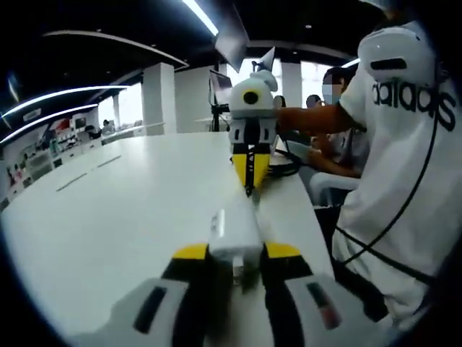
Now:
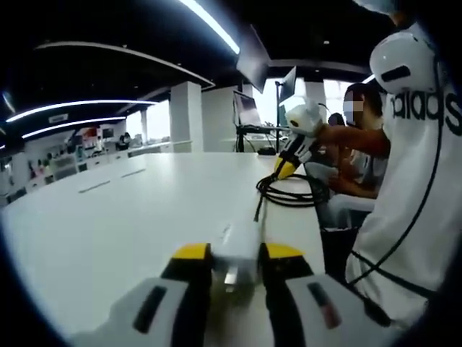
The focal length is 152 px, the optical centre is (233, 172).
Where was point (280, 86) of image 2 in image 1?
[257, 66]
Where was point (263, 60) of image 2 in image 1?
[241, 40]
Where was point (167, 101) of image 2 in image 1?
[139, 84]
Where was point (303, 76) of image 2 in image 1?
[280, 57]
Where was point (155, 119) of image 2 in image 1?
[127, 103]
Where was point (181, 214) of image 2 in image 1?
[166, 202]
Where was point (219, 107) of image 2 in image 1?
[192, 87]
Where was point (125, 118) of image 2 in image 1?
[97, 105]
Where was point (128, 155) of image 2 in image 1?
[102, 143]
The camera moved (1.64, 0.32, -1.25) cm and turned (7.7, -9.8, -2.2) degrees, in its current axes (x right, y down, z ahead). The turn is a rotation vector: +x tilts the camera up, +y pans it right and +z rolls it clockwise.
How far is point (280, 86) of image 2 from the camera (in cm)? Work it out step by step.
Same point in image 1: (257, 66)
Lens distortion: too large to triangulate
Depth ≈ 159.0 cm
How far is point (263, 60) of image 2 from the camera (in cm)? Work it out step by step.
Same point in image 1: (241, 40)
Lens distortion: too large to triangulate
Depth ≈ 92.2 cm
